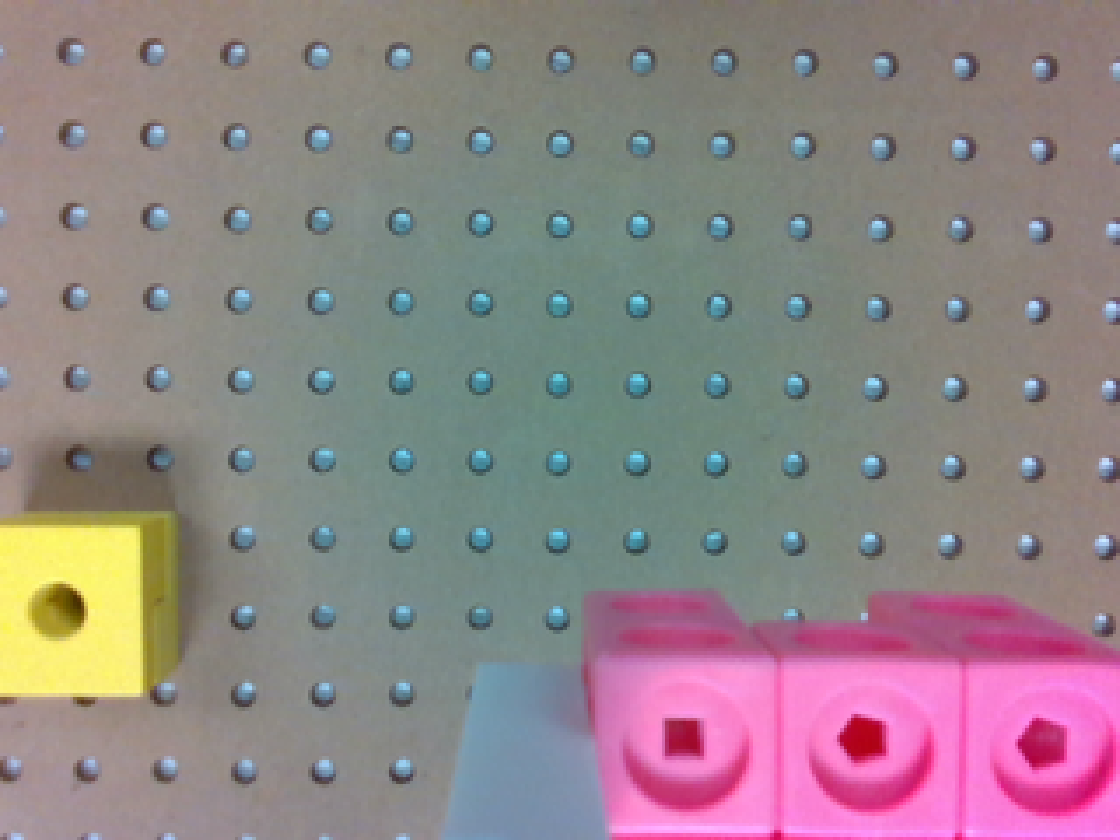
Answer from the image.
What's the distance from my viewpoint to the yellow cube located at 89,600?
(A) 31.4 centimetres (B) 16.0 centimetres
A
